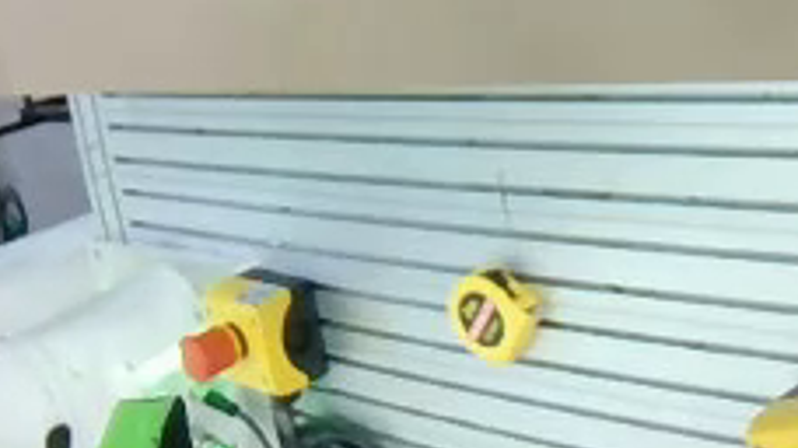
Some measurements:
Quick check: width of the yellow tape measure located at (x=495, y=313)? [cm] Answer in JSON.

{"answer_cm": 5.9}

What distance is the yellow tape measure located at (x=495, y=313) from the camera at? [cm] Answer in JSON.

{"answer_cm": 80.7}

